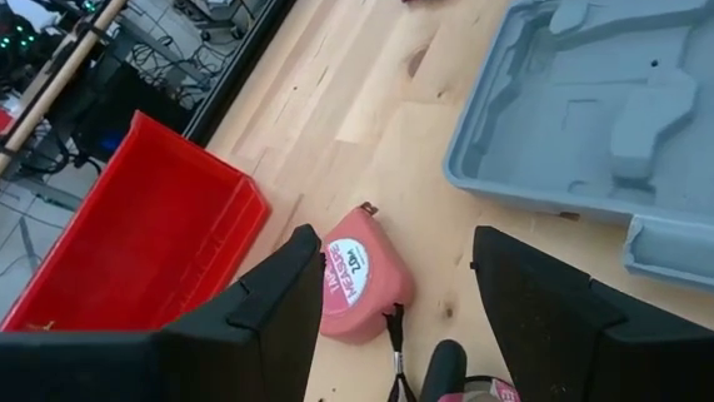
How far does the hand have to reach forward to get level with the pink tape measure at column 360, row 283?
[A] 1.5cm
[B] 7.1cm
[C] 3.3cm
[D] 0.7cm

[B] 7.1cm

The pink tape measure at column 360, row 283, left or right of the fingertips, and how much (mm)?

12mm to the left.

